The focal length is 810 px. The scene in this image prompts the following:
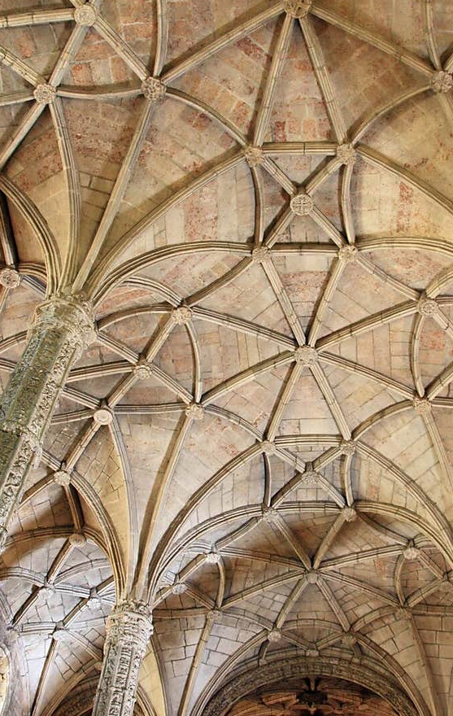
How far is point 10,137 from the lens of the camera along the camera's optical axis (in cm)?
1509

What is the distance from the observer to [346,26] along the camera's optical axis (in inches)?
567

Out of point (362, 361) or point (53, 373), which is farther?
point (362, 361)

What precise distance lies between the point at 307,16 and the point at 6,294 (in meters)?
7.91

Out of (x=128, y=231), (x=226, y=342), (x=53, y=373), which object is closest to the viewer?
(x=53, y=373)

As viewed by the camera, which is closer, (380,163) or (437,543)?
(380,163)

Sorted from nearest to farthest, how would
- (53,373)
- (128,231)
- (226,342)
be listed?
(53,373), (128,231), (226,342)

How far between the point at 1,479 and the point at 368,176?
943 cm

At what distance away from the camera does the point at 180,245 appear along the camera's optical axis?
16127 mm

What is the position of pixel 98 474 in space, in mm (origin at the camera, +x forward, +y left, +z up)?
(19335, 2999, -2755)

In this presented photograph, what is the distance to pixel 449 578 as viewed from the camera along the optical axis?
20.9m

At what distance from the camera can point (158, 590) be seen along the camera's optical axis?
718 inches

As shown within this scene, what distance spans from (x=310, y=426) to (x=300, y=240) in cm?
503

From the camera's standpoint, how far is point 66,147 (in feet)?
49.3

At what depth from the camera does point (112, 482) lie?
63.2 feet

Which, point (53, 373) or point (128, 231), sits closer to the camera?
point (53, 373)

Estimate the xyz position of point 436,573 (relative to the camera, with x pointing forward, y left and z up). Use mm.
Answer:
(20689, -5440, -5580)

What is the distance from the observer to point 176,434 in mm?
19316

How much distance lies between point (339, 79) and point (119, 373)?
7.93 m

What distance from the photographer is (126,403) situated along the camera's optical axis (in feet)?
62.5

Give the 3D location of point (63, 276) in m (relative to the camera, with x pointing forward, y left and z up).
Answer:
(13.85, 2.73, 1.37)

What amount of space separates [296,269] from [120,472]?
6304 mm

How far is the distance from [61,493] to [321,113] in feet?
35.9
